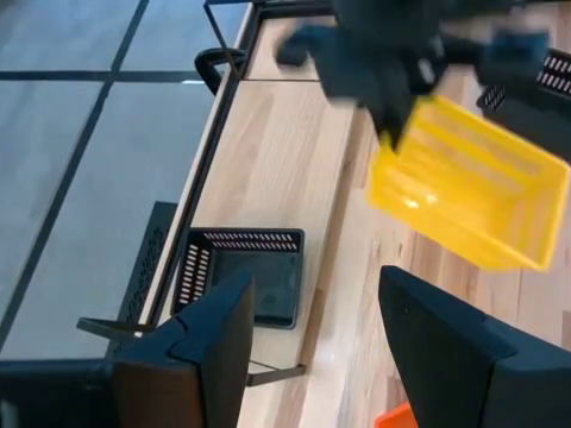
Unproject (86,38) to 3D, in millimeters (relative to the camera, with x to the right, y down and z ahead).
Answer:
(-1228, -1080, 2346)

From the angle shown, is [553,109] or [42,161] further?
[42,161]

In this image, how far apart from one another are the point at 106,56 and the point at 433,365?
257.8 cm

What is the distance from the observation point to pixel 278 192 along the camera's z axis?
53.9cm

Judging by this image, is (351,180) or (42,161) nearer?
(351,180)

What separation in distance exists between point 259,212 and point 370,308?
0.637ft

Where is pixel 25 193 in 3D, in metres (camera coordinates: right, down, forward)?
(-1.379, -0.110, 2.008)

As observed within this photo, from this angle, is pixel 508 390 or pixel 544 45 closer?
pixel 508 390

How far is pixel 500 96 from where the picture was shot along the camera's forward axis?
516 mm

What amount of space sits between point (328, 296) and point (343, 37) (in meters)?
0.355

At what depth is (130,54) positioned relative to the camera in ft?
7.102

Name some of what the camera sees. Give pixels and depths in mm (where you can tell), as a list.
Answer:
- tilted yellow basket (476,196): 376 mm
- thin-rod shelf (152,270)

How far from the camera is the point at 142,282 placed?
3.009 ft

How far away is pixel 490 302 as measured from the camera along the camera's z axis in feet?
1.471

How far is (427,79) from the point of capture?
259 millimetres

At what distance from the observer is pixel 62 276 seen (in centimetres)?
174.0

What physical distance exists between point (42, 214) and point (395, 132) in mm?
2077

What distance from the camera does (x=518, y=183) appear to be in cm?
35.8
